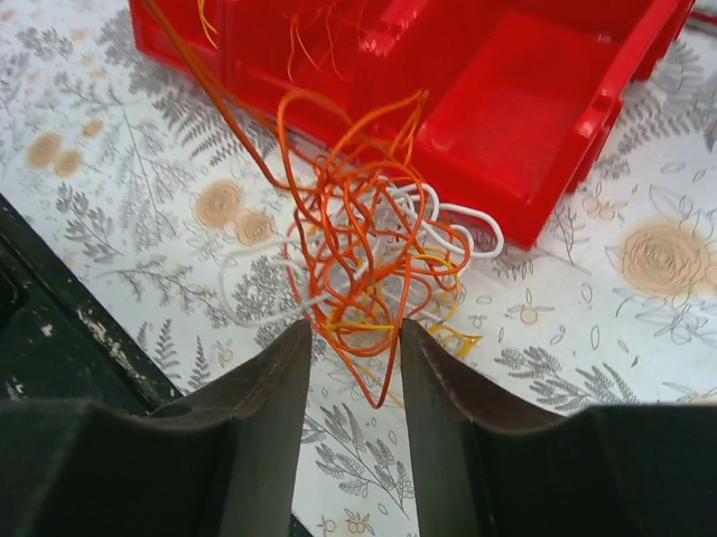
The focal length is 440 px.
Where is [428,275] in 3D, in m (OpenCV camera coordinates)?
(0.042, 0.001, 0.266)

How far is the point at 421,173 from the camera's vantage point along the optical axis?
25.0 centimetres

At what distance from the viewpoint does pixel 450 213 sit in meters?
0.27

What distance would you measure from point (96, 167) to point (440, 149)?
29.7 cm

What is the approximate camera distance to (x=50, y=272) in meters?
0.36

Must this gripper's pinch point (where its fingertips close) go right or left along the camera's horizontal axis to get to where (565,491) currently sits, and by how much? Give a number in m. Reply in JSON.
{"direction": "right", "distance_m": 0.020}

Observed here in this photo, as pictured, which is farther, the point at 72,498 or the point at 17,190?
the point at 17,190

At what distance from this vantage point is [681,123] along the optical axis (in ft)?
0.84

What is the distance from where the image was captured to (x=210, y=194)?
33.6 cm

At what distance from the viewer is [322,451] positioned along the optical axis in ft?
0.82

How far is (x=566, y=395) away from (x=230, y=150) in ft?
0.95

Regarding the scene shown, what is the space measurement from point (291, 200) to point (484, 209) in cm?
14.0

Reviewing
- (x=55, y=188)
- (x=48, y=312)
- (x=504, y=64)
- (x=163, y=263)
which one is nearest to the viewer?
(x=504, y=64)

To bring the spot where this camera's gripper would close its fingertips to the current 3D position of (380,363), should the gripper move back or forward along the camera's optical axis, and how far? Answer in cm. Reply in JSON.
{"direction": "forward", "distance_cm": 10.9}

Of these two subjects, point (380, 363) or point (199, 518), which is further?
point (380, 363)

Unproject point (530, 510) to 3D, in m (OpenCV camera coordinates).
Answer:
(0.018, 0.025, 0.046)

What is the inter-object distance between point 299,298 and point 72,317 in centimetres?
19.6

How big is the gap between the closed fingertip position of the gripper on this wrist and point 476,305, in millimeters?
126

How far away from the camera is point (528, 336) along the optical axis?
0.792 feet

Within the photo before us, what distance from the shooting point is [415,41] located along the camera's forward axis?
24.8cm

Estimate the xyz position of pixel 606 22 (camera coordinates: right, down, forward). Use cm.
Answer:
(15.8, -16.0, 27.7)

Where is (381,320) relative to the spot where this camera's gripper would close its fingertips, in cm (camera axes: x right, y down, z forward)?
(1.5, 0.8, 11.0)

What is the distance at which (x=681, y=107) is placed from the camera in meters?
0.26

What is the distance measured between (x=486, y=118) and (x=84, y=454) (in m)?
0.30

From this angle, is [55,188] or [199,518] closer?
[199,518]

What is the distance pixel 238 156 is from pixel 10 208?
0.23m

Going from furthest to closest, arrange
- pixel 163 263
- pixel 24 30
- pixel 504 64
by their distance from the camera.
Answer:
pixel 24 30, pixel 163 263, pixel 504 64
